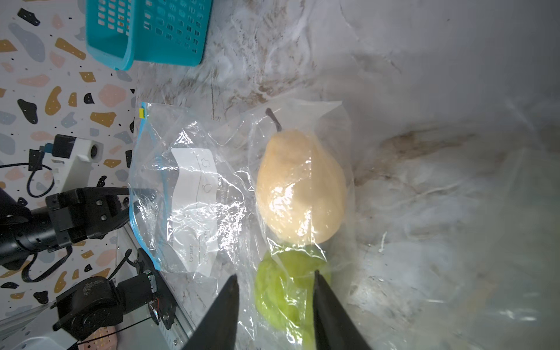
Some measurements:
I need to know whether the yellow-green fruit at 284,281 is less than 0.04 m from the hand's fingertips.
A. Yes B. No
B
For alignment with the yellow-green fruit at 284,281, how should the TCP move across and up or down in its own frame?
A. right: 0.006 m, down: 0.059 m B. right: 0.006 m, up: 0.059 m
A
